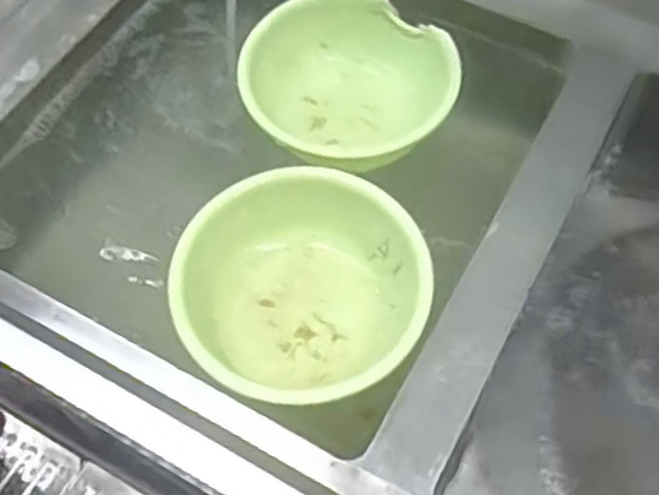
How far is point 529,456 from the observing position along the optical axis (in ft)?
2.682

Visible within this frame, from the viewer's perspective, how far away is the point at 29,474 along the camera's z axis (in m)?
1.447

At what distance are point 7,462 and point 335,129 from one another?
0.984 m

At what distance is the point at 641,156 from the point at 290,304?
21.18 inches

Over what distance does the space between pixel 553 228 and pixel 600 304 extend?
0.612 ft

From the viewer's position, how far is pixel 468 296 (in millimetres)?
703

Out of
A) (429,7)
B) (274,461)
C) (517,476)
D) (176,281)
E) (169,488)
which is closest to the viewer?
(274,461)

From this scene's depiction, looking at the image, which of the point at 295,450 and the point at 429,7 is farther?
the point at 429,7

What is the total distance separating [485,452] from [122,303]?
42.7cm

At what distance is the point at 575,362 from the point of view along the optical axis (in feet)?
2.735

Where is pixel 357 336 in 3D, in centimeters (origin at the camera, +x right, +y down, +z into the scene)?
(2.7, 8.6, 74.6)

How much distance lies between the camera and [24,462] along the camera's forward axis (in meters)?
1.454

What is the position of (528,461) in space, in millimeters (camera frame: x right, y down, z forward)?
(210, 226, 817)

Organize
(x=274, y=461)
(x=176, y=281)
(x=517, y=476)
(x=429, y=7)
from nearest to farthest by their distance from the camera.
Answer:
(x=274, y=461)
(x=176, y=281)
(x=517, y=476)
(x=429, y=7)

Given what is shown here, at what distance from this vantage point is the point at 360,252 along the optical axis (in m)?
0.766

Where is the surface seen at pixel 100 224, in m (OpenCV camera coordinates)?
(-0.248, -0.025, 0.842)

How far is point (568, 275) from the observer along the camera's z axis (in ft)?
2.894

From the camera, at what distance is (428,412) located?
25.57 inches

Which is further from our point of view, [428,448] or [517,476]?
[517,476]

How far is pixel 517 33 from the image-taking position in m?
0.904

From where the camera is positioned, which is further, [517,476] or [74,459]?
[74,459]

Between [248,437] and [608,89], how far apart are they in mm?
510

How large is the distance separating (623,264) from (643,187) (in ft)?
0.530
